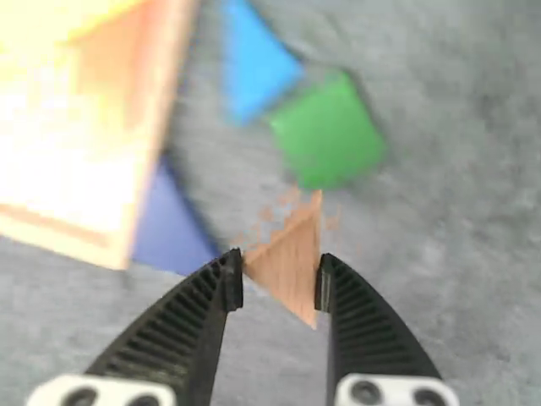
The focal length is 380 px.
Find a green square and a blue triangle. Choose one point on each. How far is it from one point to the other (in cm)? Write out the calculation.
Green square: pixel (331, 143), depth ≈ 15.3 cm
Blue triangle: pixel (172, 243), depth ≈ 16.5 cm
Gap across the image ≈ 7.8 cm
Depth gap = 16.5 - 15.3 = 1.2 cm
Straight-line distance = √(gap across the image² + depth gap²) = √(7.8² + 1.2²) = 7.9 cm
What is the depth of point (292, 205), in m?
0.170
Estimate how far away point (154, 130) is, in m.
0.148
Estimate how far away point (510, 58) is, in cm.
14.9
